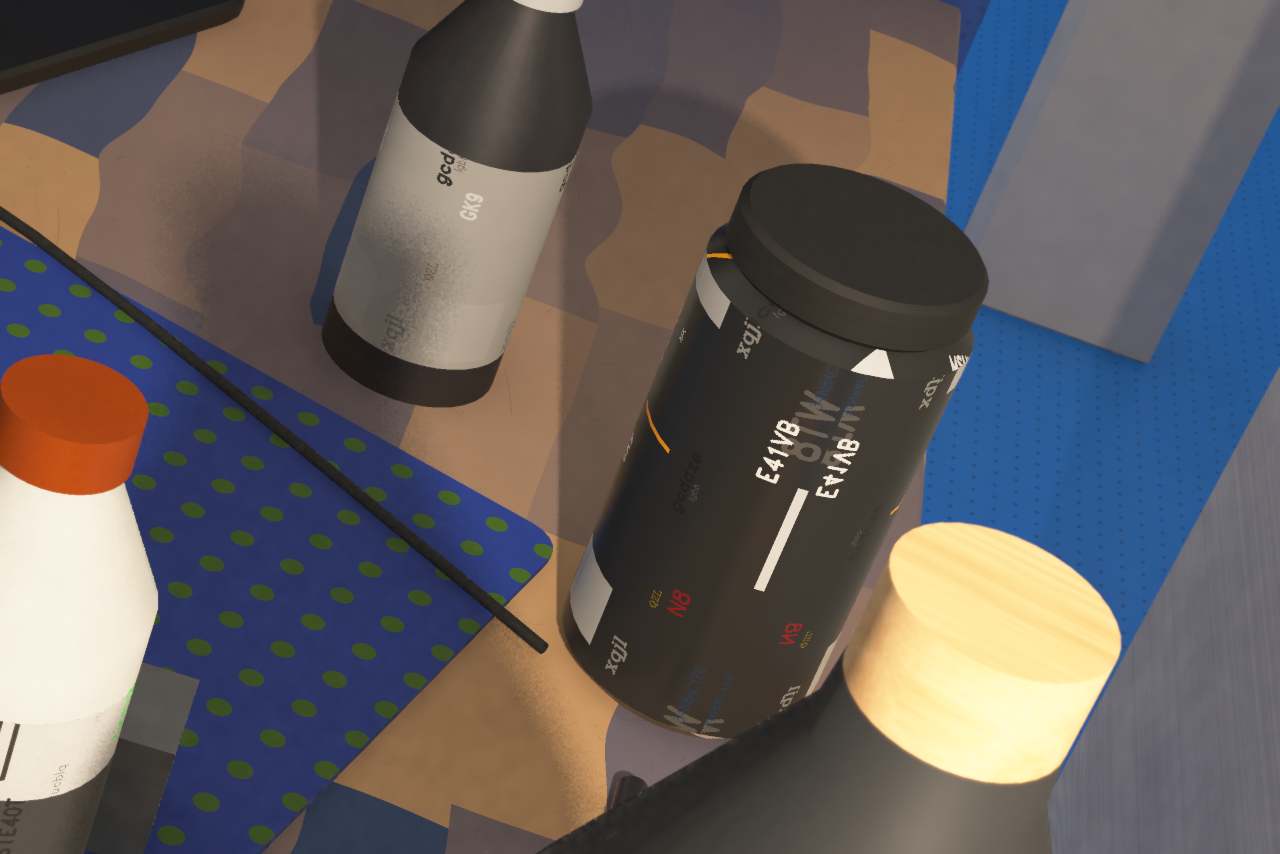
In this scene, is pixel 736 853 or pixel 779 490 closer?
pixel 736 853

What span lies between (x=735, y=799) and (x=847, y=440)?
407 millimetres

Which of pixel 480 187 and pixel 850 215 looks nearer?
pixel 850 215

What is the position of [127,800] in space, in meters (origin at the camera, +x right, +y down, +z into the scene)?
(-0.123, 0.089, 0.705)

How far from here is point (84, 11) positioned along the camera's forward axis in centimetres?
104.1

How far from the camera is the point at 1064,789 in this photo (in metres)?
1.549

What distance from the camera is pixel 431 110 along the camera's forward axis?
0.876m

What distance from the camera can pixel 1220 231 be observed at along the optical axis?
303.9cm

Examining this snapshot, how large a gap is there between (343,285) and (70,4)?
0.192 m

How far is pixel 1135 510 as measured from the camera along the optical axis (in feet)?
8.263

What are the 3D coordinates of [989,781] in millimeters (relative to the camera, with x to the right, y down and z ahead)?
(42, 42, 353)

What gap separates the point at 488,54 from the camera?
868 millimetres

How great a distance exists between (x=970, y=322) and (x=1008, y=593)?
1.388 feet

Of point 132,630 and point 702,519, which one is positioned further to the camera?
point 702,519

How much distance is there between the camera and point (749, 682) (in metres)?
0.817

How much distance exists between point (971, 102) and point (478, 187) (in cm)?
226.8

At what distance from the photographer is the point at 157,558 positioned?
816 millimetres
